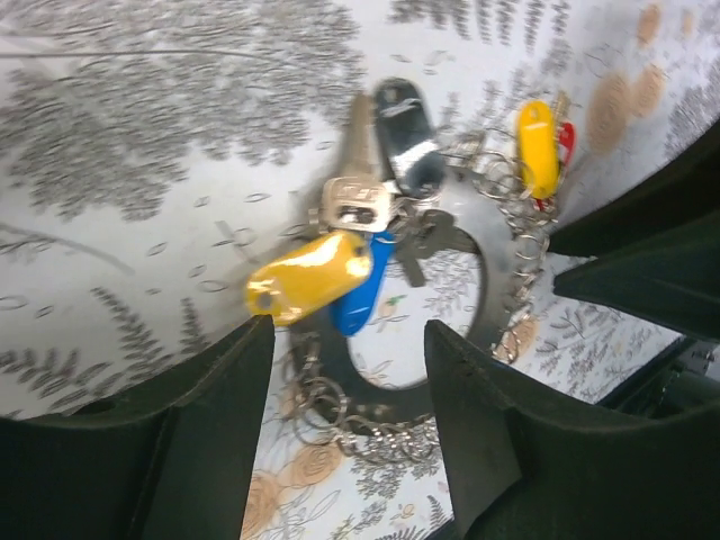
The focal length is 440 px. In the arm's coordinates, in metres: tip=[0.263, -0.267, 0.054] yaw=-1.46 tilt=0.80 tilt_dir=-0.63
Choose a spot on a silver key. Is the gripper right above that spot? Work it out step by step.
Silver key: pixel (356, 199)
Going straight down, the gripper lands at: (322, 311)
Offset right in the picture ~ 0.020 m
Offset up in the picture ~ 0.038 m
Picture right, in the arm's axes = (cos(yaw), sin(yaw)) = (cos(-1.46), sin(-1.46)) = (0.111, -0.994)
Picture up, in the arm's axes = (-sin(yaw), cos(yaw)) = (0.994, 0.111)
Move = offset right * picture right + offset up * picture up = 0.020 * (0.111, -0.994) + 0.038 * (0.994, 0.111) = (0.040, -0.016) m
Goal = tip + move = (0.263, -0.267) + (0.040, -0.016) = (0.303, -0.283) m
Distance to move = sqrt(0.040**2 + (-0.016)**2) = 0.043 m
Lined up (within 0.02 m)? 0.043 >= 0.02, so no
